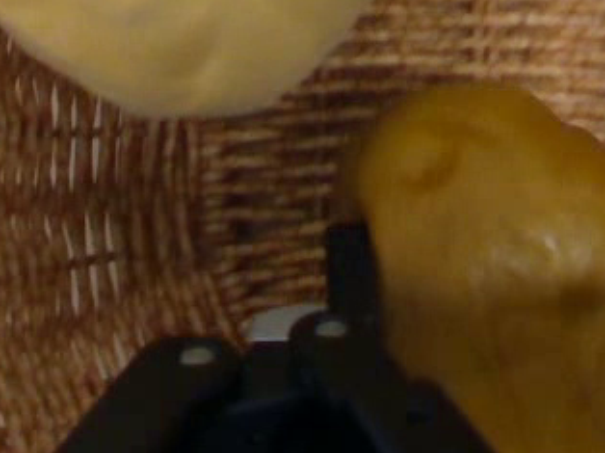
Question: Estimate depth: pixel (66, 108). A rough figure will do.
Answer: 22 cm

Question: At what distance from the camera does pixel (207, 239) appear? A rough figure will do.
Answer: 23 cm

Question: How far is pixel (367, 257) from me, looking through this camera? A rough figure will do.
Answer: 17 cm

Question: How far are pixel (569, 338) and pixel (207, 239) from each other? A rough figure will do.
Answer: 8 cm

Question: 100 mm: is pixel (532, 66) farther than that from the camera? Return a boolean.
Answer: true

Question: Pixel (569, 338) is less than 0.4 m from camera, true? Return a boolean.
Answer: true

